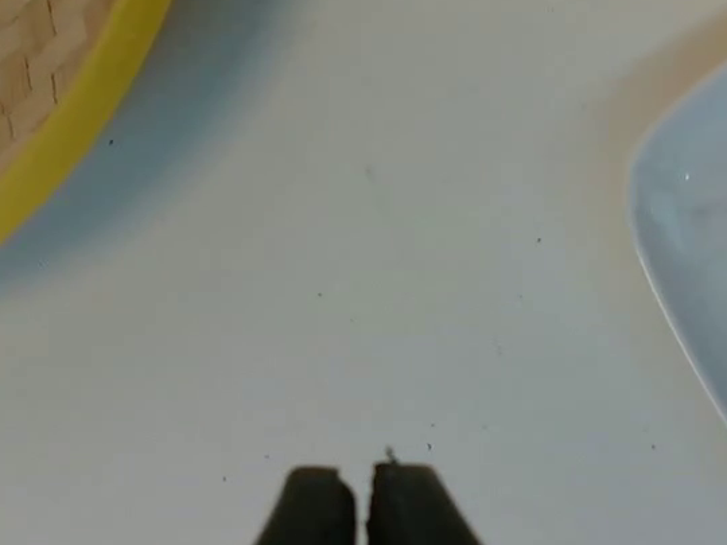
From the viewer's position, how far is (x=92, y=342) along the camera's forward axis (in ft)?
1.259

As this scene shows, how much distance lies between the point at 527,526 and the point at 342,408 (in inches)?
2.50

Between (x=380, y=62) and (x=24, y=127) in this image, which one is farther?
(x=380, y=62)

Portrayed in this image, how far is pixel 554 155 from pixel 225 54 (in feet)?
0.372

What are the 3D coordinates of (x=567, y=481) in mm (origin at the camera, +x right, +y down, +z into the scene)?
(58, 59, 348)

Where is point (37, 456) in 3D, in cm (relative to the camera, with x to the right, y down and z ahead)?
(-10.2, 5.8, 37.8)

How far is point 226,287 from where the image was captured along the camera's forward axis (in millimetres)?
380

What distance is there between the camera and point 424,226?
0.373 metres

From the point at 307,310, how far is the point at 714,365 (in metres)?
0.120

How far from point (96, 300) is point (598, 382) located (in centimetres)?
15.8

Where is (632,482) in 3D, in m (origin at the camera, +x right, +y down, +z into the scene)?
(0.075, 0.059, 0.345)

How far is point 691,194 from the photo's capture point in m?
0.348

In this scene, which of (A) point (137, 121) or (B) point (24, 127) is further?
(A) point (137, 121)

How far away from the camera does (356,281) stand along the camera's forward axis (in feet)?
1.223

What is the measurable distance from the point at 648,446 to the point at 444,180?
99 mm

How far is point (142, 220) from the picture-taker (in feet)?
1.281

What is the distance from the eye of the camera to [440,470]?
1.164 ft

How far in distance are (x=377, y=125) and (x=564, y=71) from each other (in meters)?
0.060

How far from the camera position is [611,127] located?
0.370 m

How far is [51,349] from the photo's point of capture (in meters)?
0.386
